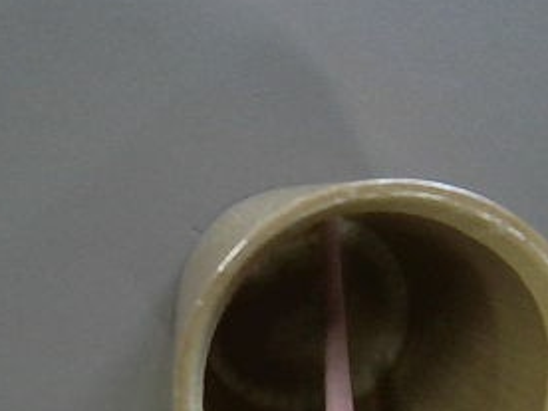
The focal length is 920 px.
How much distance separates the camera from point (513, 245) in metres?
0.18

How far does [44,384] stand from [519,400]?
160 mm

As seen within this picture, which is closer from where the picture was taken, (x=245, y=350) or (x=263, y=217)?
(x=263, y=217)

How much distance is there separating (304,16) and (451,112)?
57mm

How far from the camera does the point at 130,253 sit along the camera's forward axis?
12.01 inches

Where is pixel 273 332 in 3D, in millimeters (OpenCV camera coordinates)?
(0, 41, 300)

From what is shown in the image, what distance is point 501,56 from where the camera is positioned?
31.7 cm

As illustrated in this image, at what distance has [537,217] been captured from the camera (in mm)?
318

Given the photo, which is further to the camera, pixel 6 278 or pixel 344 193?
pixel 6 278

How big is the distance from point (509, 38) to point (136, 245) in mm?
138

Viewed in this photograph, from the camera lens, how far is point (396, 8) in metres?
0.31

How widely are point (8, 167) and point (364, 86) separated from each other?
0.12 metres

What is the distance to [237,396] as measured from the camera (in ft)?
0.97

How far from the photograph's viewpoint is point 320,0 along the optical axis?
0.31 meters

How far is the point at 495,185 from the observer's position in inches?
12.47

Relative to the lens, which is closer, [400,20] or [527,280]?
[527,280]

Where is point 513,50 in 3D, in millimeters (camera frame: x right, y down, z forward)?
(76, -49, 317)

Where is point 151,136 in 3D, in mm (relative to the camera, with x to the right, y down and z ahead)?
(-41, -23, 306)

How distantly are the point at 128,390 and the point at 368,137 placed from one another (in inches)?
4.57

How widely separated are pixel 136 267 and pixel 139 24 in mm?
80

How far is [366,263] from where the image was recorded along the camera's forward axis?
298 mm
